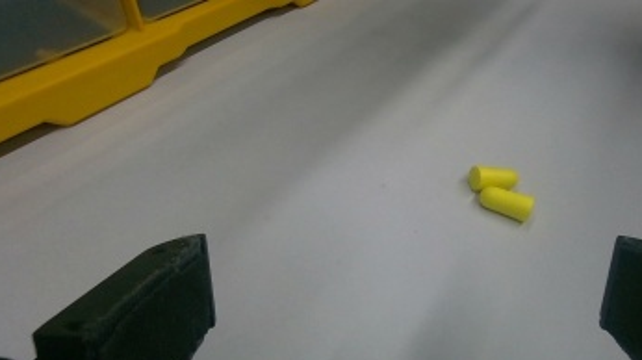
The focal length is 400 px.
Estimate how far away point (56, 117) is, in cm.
19.3
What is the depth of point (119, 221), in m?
0.171
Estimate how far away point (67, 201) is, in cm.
17.4
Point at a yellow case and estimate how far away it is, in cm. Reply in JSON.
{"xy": [60, 91], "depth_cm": 18.9}
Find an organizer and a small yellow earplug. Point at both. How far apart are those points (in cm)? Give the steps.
Organizer: at (71, 52), depth ~ 19.9 cm
Small yellow earplug: at (509, 203), depth ~ 19.2 cm
Offset in the image plane ~ 22.8 cm
Depth offset = 19.9 - 19.2 = 0.7 cm
Distance = sqrt(offset in the image plane**2 + depth offset**2) = sqrt(22.8**2 + 0.7**2) = 22.8 cm
